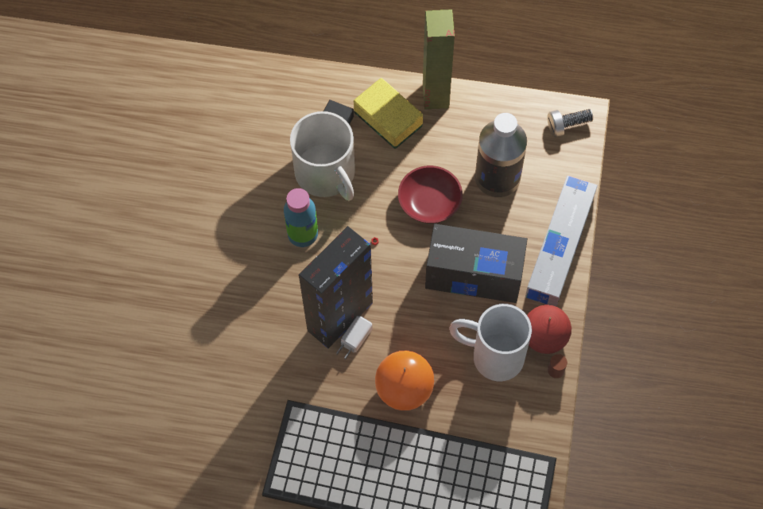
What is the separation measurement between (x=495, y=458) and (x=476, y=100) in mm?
547

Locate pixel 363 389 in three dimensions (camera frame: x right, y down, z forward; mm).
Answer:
(-24, 179, 1771)

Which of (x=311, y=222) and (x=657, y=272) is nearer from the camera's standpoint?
(x=311, y=222)

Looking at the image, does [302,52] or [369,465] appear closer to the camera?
[369,465]

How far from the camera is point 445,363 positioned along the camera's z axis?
1.785 m

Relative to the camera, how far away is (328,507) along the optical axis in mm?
1689

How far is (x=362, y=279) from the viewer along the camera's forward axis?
5.645 feet

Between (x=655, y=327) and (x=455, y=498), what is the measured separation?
1.196m

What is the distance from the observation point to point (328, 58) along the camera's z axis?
3065 millimetres

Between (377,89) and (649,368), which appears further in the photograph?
(649,368)

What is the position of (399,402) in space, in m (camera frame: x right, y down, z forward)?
(0.023, 0.189, 1.709)

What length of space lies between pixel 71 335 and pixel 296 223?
342 mm

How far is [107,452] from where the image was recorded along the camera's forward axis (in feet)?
5.698

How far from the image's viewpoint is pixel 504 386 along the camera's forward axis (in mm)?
1770

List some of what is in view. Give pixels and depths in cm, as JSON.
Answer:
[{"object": "bolt", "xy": [567, 120], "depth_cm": 191.4}, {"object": "charger", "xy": [355, 335], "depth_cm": 178.2}]

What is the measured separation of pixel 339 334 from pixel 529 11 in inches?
60.52

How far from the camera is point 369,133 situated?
6.357 ft

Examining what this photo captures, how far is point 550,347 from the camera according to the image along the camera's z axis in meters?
1.750
